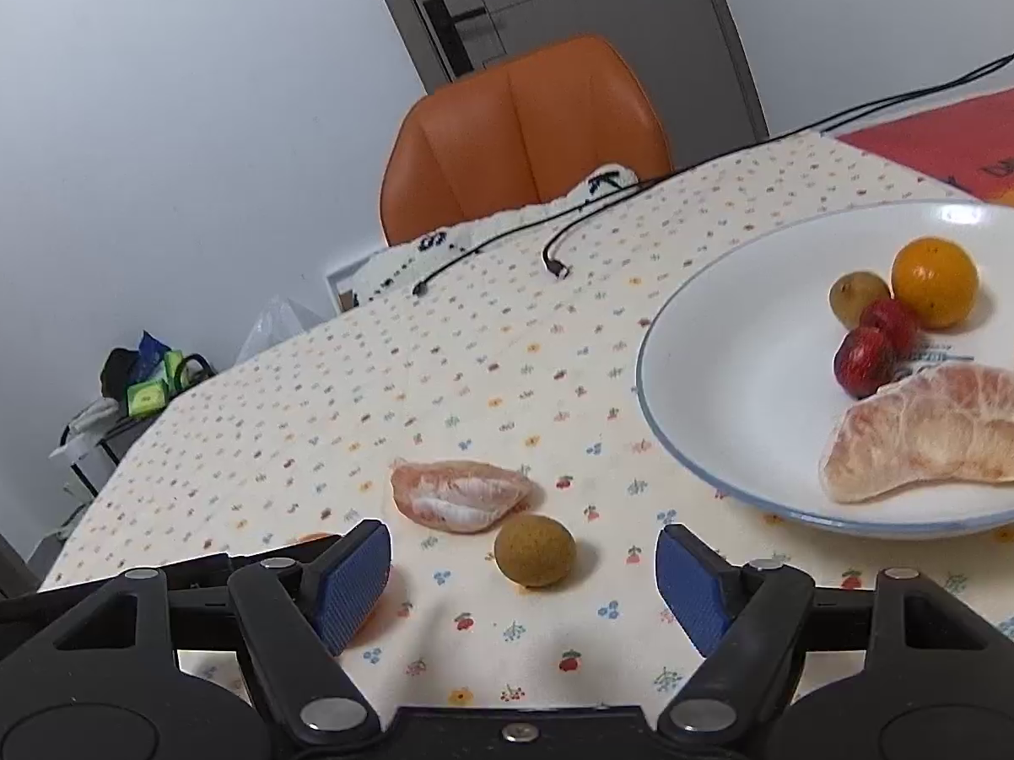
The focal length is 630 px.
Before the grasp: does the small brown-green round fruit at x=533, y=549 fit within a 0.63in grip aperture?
No

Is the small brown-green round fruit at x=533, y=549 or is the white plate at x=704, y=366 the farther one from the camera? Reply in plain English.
Comparing how far the small brown-green round fruit at x=533, y=549 and the white plate at x=704, y=366 are from the camera, the farther is the white plate.

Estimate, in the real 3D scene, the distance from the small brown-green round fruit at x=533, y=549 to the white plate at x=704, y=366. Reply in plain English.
The distance from the small brown-green round fruit at x=533, y=549 to the white plate at x=704, y=366 is 4.1in.

